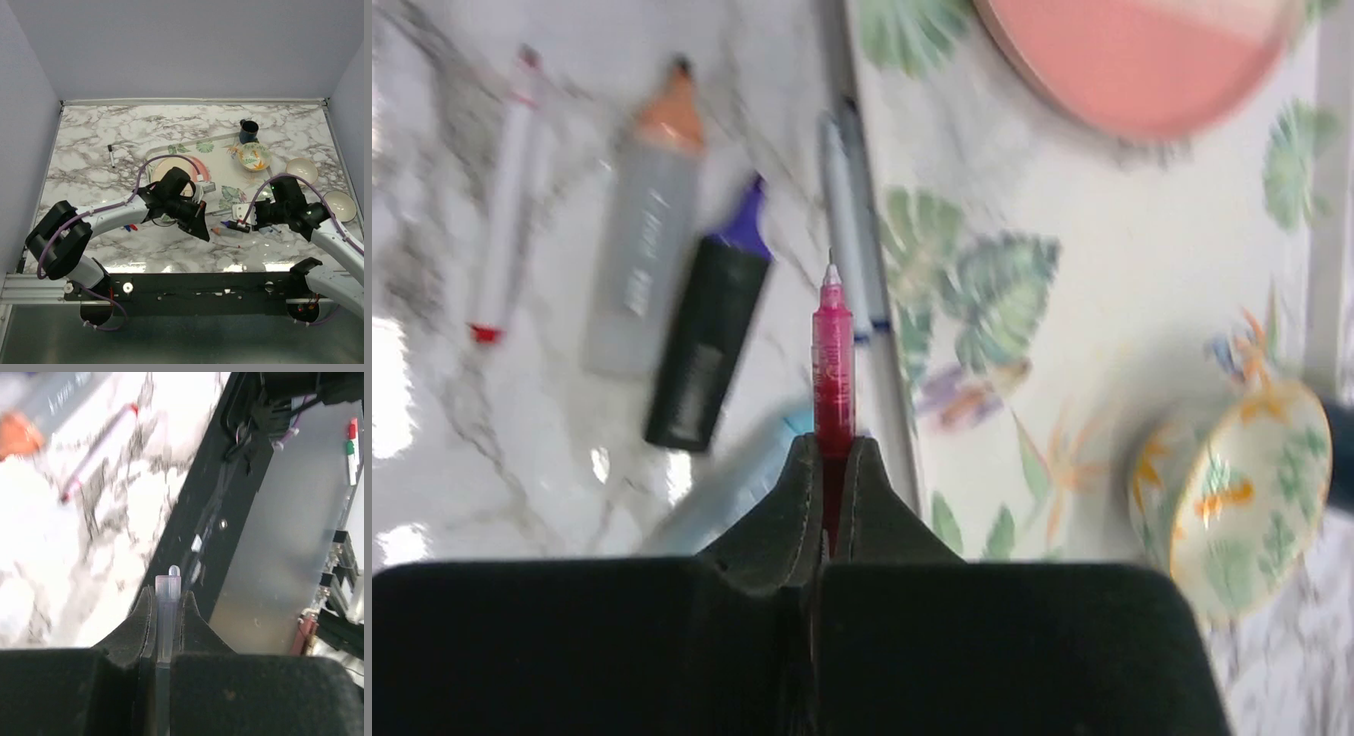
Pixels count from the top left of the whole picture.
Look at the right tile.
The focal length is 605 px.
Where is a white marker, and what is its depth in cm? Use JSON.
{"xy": [504, 191], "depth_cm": 18.0}
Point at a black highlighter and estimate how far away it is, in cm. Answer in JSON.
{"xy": [702, 360], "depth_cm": 20.4}
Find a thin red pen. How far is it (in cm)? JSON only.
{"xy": [832, 353], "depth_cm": 13.3}
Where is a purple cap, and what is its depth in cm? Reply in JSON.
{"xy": [745, 214], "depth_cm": 20.3}
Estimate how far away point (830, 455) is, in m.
0.13
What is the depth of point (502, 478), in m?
0.20
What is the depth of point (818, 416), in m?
0.14
